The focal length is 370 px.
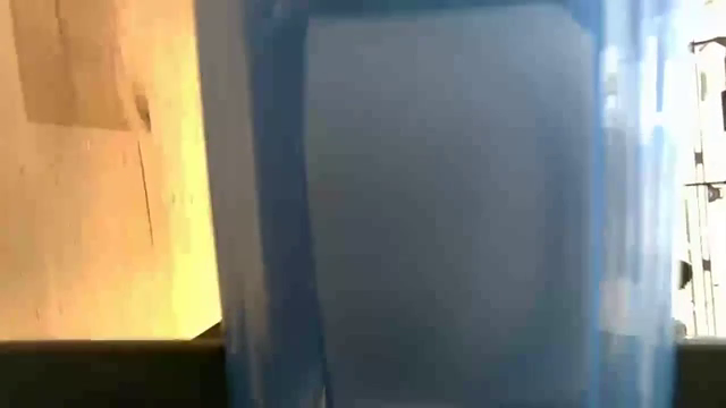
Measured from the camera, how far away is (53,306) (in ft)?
0.458

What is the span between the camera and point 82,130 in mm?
153

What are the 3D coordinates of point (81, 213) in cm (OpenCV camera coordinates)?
(-11.6, 0.3, 15.0)

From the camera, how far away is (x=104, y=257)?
15.6 cm

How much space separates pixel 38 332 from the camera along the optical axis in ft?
0.443

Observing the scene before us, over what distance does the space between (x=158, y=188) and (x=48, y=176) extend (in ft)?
0.144

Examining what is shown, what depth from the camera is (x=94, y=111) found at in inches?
6.19

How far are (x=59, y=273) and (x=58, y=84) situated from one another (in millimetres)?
76

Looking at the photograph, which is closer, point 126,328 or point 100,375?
point 100,375

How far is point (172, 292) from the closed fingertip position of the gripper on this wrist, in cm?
12.9

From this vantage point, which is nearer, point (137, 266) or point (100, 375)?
point (100, 375)

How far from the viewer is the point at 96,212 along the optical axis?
155mm

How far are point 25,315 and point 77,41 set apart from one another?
0.112 meters

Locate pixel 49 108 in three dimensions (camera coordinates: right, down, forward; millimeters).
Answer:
(-124, -38, 143)

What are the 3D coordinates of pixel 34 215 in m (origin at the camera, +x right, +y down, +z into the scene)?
(-0.124, 0.004, 0.137)

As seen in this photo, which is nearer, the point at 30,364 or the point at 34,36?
the point at 30,364

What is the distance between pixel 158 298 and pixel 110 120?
85mm

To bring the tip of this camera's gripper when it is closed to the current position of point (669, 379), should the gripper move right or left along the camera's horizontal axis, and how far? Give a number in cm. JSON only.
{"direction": "right", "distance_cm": 2.1}

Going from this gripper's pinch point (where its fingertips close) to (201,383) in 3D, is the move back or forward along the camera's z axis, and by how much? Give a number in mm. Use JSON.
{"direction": "back", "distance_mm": 74}

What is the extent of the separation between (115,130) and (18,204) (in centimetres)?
4.7

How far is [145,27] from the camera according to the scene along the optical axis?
0.590 feet

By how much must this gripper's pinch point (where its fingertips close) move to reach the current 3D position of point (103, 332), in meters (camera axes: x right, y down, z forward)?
(-0.120, 0.035, 0.044)

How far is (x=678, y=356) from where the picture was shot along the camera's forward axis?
0.118ft

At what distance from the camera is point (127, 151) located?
0.551 feet

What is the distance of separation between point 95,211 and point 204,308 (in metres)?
0.073
